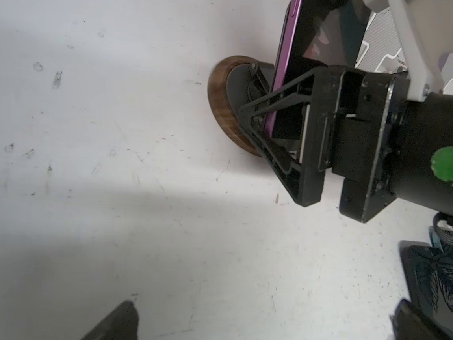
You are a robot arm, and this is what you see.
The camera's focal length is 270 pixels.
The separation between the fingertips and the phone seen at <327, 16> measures 15.7 cm.
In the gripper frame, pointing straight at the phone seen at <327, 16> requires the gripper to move up.
